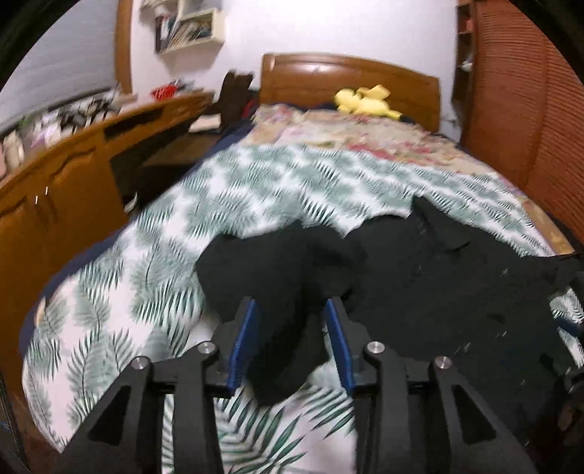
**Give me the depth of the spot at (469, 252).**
35.1 centimeters

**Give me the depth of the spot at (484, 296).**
26.9 centimeters

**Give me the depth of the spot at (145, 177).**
104.4 centimeters

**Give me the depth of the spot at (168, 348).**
20.1 centimeters

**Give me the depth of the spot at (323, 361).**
21.8 centimeters

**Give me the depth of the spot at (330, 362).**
21.9 centimeters

